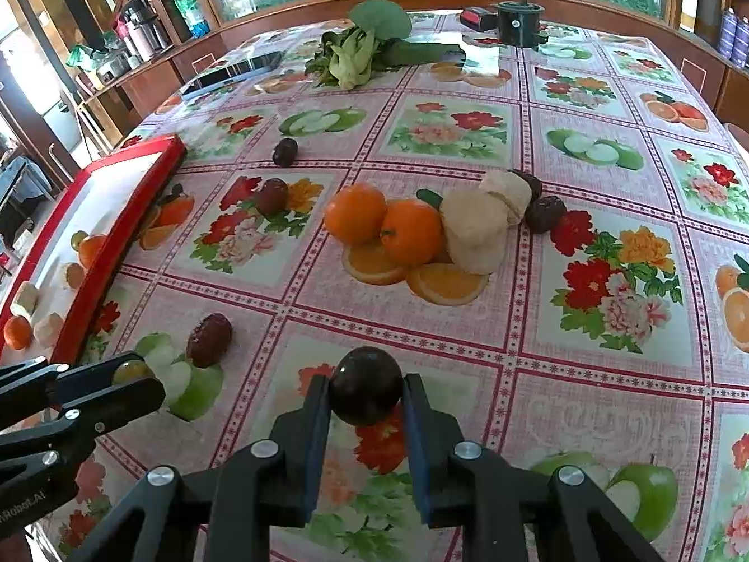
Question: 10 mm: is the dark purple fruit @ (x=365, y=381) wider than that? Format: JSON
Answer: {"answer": true}

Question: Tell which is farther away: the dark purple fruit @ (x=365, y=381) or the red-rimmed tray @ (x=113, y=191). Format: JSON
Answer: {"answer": "red-rimmed tray"}

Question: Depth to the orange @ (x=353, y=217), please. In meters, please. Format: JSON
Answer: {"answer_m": 0.180}

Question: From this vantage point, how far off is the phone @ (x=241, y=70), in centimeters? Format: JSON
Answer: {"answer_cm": 42.3}

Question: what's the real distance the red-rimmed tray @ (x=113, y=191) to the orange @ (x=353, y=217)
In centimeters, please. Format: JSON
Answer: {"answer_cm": 34.1}

